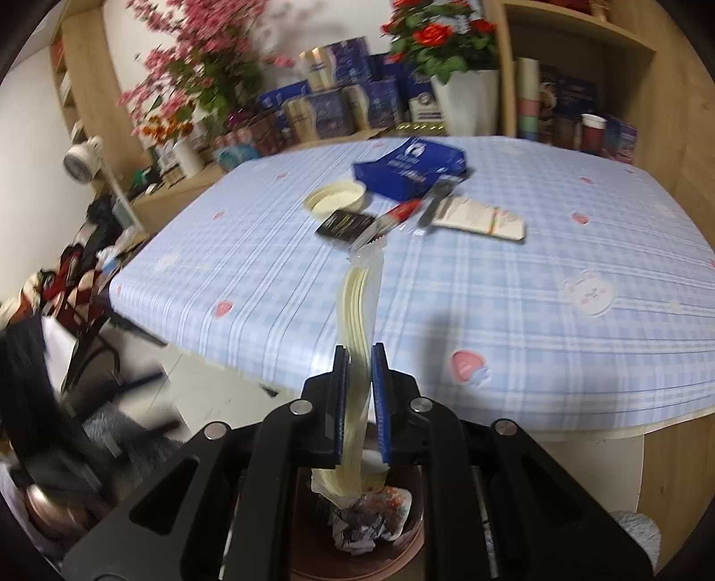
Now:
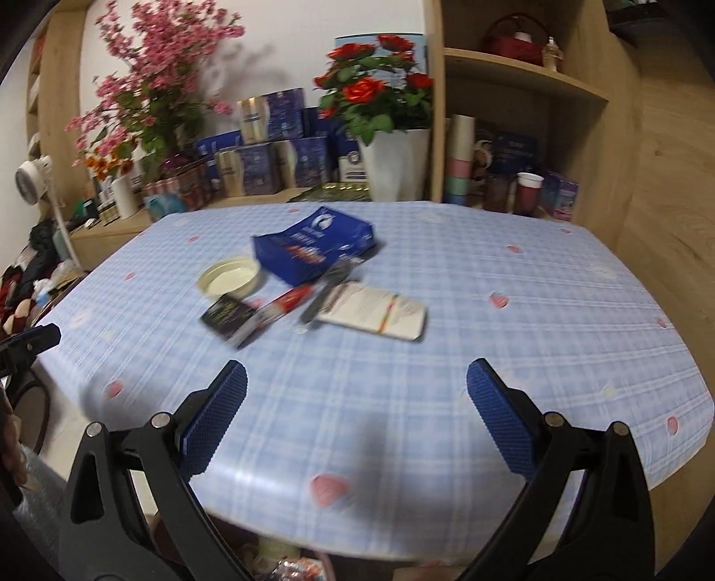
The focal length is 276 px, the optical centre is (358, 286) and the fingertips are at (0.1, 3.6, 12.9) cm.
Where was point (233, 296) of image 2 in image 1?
[346, 210]
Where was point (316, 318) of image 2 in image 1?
[432, 223]
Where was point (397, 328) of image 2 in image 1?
[504, 231]
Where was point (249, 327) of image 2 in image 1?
[370, 233]
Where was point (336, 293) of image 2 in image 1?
[444, 204]
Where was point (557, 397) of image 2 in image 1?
[635, 299]
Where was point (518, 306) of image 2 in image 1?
[597, 225]
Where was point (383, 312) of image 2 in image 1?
[489, 218]
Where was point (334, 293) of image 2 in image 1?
[442, 204]
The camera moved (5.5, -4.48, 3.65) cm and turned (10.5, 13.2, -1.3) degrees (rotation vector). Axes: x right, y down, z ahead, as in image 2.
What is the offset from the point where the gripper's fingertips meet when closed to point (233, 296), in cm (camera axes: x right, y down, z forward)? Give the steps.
In image 1: (346, 210)
Lens distortion: too large to triangulate
Depth ≈ 29.0 cm
Right of the camera ≈ -14.2 cm
Down from the camera ≈ 1.1 cm
From the fingertips = (right, down, depth) - fingertips = (-14.2, 1.1, 29.0) - (0.1, 3.6, 12.9) = (-14.3, -2.5, 16.1) cm
If I closed now, would that point be between the fingertips? no
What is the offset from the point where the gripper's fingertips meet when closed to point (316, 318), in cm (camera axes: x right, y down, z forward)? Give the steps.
In image 1: (432, 223)
Lens distortion: too large to triangulate
Depth ≈ 27.5 cm
Right of the camera = (x - centre x) * depth / focal length = (316 - 358) * 27.5 / 276 = -4.2 cm
Down from the camera = (y - centre y) * depth / focal length = (318 - 286) * 27.5 / 276 = 3.2 cm
From the fingertips = (right, down, depth) - fingertips = (-4.2, 3.2, 27.5) - (0.1, 3.6, 12.9) = (-4.3, -0.4, 14.6) cm
If I closed now, would that point be between the fingertips? no
